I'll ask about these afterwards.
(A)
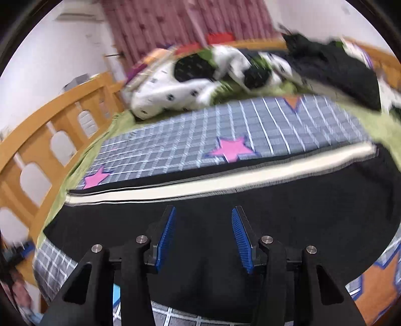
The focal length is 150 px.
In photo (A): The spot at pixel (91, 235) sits 27.0 cm from the camera.
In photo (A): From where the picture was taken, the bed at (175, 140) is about 47.4 cm away.
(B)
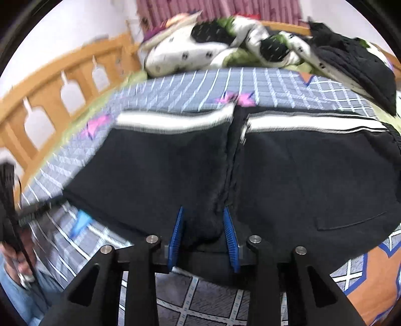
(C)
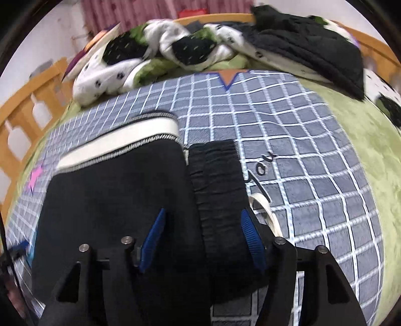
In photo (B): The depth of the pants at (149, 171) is 19.7 cm.
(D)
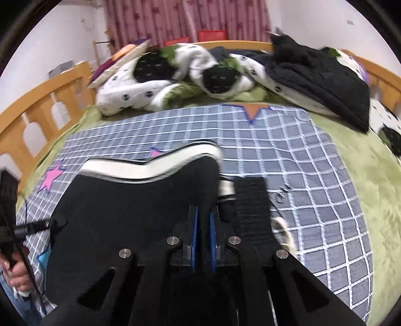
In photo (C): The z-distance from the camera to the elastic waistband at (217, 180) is 12.5 cm.
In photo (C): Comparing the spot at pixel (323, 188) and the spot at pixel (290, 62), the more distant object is the spot at pixel (290, 62).
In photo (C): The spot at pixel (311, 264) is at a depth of 5.2 cm.
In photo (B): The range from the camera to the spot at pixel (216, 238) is 12.8 cm.
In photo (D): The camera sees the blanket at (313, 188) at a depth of 23.2 cm.
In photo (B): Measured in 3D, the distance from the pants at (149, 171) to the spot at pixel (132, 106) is 36.7 cm.
